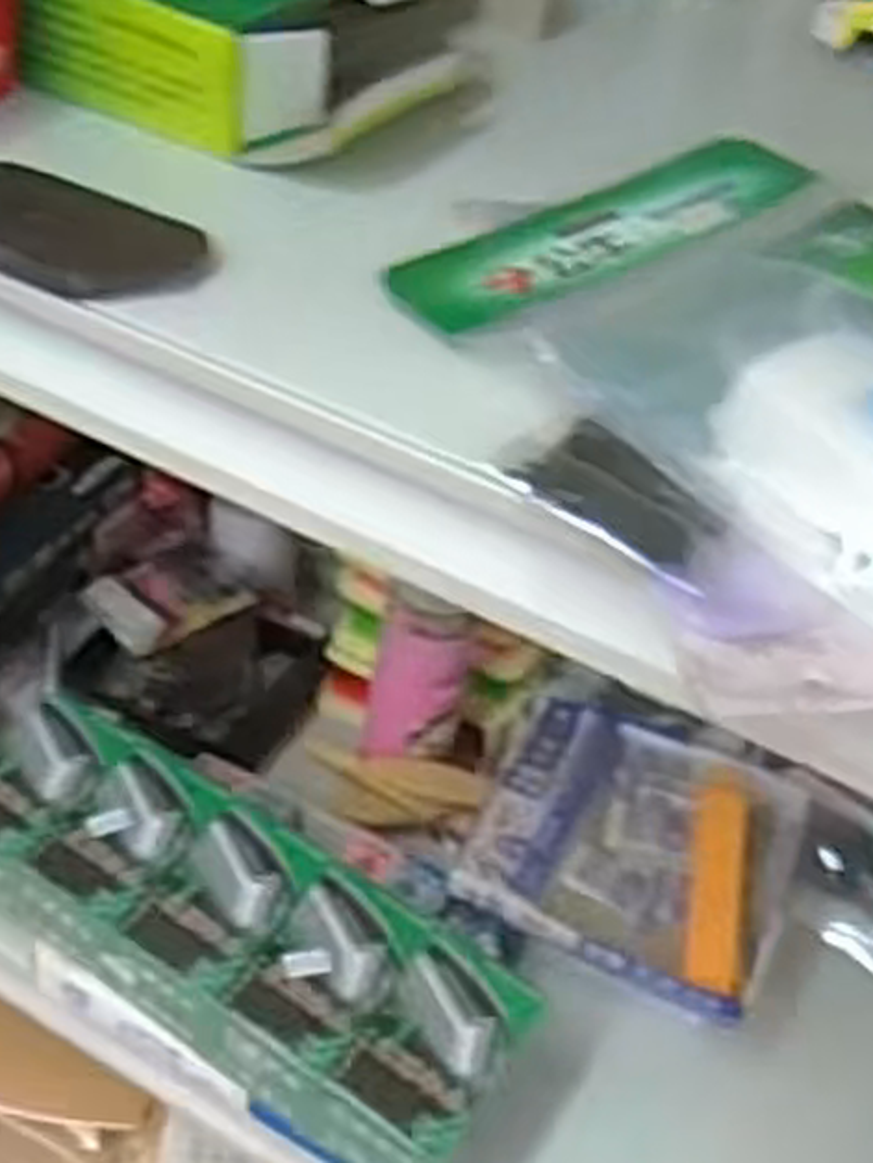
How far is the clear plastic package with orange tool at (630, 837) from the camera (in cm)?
80.1
